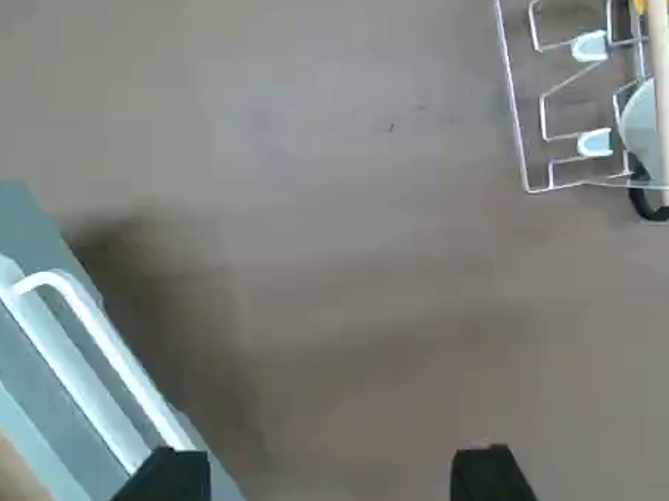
1. Between the drawer near 41,348 and the surface at 553,113, what's the distance in cm? Number only.
49.0
2. Which is closer: the surface at 116,281, the surface at 50,366?
surface at 50,366
3. Determine the distance from the surface at 116,281 to the surface at 144,323. Give it in cm. Number only.
5.3
4. Are the camera and the drawer near 41,348 separated by more than 18 centimetres?
Yes.
5. Distance of the surface at 22,340 from the lens in cm? Number only.
33.3
6. Depth reading at the surface at 144,323 in cm? Number only.
61.0
